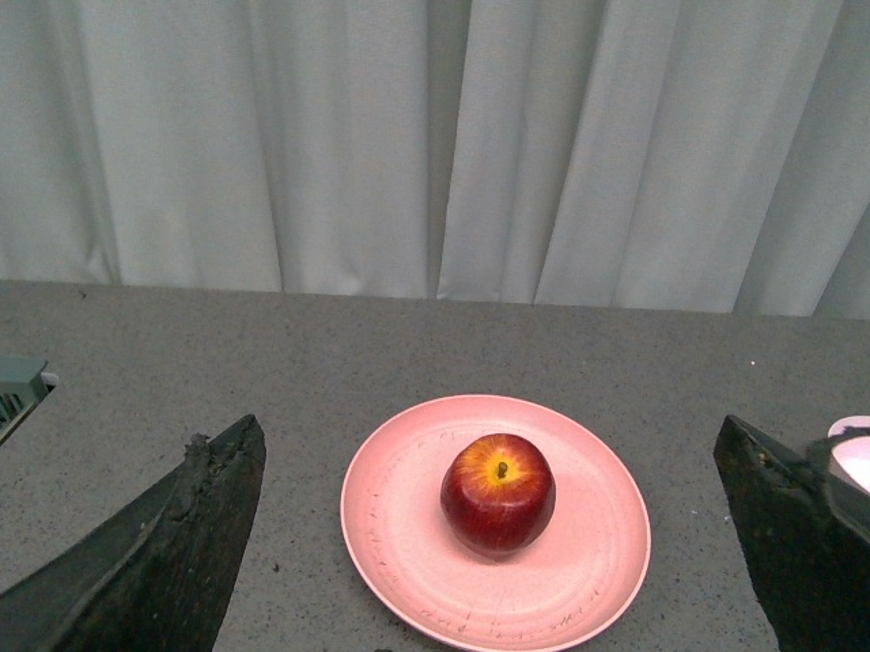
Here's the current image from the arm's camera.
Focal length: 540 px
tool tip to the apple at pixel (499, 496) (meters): 0.267
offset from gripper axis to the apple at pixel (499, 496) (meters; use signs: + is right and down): [0.033, 0.200]
